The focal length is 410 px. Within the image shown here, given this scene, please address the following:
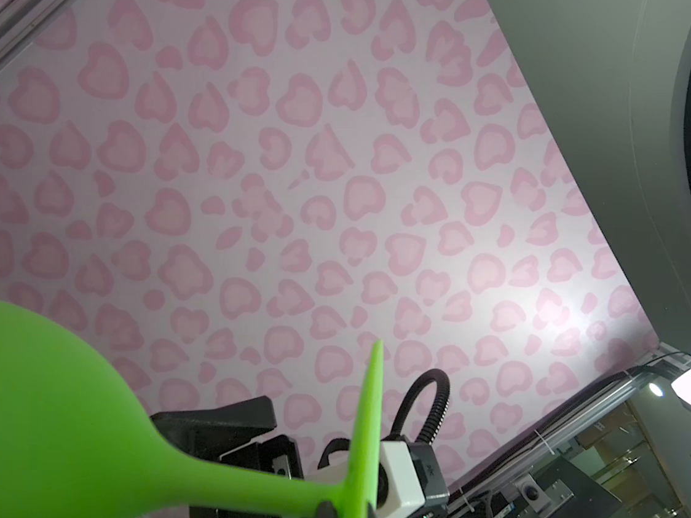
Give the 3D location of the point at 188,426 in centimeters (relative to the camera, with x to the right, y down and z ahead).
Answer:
(-8.1, 8.1, 20.6)

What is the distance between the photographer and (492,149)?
2.316 feet

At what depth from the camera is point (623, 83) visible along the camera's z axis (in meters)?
2.067

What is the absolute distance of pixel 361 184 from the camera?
0.692 meters

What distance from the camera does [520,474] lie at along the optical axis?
0.789 metres

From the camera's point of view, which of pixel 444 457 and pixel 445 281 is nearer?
pixel 445 281

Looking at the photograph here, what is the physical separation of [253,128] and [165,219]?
196 mm

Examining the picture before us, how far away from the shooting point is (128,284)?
67.8cm

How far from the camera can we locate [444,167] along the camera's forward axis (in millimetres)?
703

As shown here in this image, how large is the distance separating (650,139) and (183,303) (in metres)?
2.382

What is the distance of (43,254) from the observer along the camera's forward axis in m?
0.653

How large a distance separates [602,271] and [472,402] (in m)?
0.330

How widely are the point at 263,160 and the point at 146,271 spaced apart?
0.850 ft

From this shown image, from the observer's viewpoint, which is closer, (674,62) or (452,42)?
(452,42)

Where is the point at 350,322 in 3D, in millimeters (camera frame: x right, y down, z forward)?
(7, 109, 735)

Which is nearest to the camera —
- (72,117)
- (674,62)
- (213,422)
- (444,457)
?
(213,422)

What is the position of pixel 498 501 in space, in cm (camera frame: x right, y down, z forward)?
(29.8, 44.6, 78.0)

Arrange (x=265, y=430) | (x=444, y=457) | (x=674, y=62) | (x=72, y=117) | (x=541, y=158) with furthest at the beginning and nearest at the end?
(x=674, y=62) → (x=444, y=457) → (x=541, y=158) → (x=72, y=117) → (x=265, y=430)

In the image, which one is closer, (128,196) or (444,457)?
(128,196)

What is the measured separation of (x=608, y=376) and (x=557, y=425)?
13.2 cm

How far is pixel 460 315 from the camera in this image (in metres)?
0.754

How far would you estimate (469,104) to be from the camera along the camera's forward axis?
688 mm

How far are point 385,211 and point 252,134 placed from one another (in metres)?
0.242
